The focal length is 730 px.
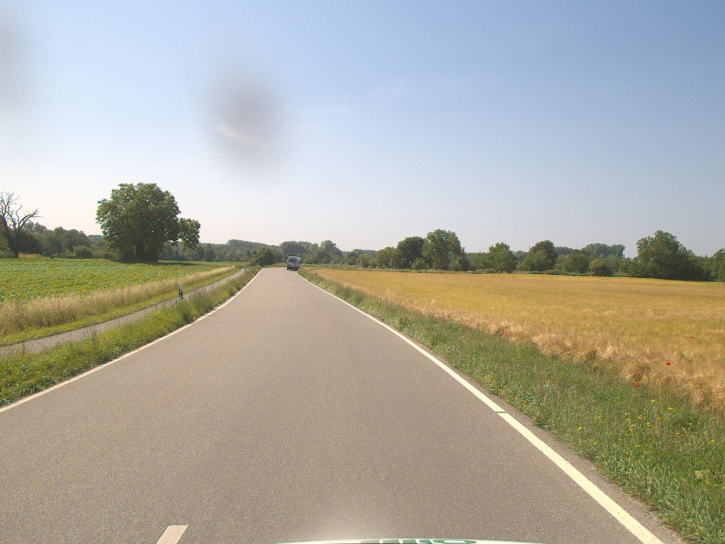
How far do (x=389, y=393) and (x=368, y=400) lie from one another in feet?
2.12

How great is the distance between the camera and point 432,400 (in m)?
8.99

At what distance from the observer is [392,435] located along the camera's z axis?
6.99 m

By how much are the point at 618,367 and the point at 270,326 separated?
11.8 m

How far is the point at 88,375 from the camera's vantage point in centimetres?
1153

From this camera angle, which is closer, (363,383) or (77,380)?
(363,383)

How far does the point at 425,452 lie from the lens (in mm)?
6449

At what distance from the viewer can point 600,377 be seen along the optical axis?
1035 centimetres

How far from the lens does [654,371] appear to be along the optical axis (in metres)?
9.54

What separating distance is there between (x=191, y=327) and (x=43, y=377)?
10.3 metres

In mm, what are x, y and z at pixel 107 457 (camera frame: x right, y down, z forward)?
(-2182, 1513, 6333)

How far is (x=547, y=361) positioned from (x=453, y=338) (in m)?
2.94

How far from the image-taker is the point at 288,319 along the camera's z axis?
23.6m

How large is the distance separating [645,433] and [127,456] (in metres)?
4.38

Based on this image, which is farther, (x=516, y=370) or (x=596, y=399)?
(x=516, y=370)

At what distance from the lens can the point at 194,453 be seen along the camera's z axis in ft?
21.2

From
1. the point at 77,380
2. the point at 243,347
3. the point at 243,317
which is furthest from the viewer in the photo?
the point at 243,317

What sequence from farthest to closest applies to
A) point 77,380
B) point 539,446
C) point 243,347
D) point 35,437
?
point 243,347
point 77,380
point 35,437
point 539,446

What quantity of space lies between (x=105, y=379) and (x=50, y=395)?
1425 millimetres

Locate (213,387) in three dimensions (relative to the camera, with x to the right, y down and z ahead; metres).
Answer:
(-2.02, 1.50, 9.97)

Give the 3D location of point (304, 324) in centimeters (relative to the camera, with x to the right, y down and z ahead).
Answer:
(-171, 148, 2175)

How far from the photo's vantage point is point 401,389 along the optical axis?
991 cm

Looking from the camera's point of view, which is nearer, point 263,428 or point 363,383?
point 263,428
